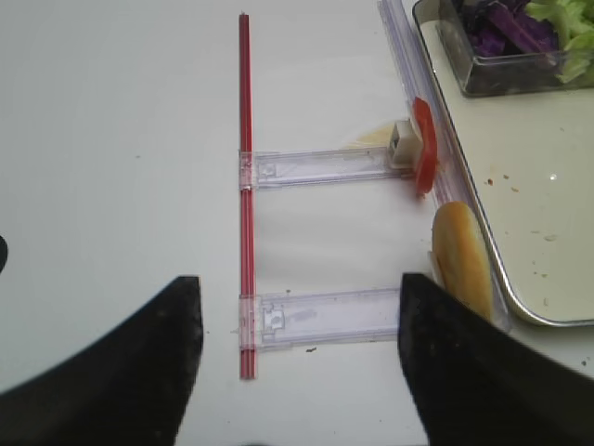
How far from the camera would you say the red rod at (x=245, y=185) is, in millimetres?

350 millimetres.

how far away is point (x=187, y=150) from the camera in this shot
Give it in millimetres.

368 millimetres.

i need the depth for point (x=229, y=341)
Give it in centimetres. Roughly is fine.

30 centimetres.

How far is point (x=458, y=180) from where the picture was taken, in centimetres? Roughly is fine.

34 centimetres.

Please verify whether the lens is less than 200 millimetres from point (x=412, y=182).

No.

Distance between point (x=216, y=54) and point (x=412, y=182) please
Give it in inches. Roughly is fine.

9 inches.

